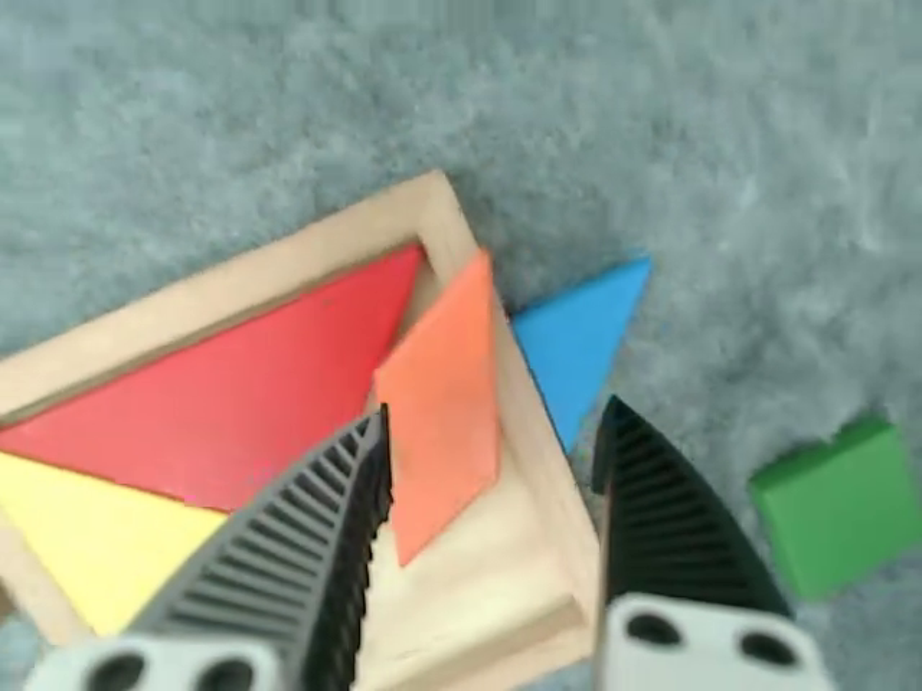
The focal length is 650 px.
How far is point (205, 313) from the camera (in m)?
0.126
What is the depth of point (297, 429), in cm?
13.3
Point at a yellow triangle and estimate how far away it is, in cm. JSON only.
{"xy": [101, 540], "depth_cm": 13.9}
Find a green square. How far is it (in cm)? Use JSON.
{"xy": [834, 504], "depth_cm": 15.0}
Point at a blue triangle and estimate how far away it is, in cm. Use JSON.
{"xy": [576, 340], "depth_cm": 13.6}
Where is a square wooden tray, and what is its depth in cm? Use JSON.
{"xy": [288, 268], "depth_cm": 12.4}
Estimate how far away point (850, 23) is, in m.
0.124
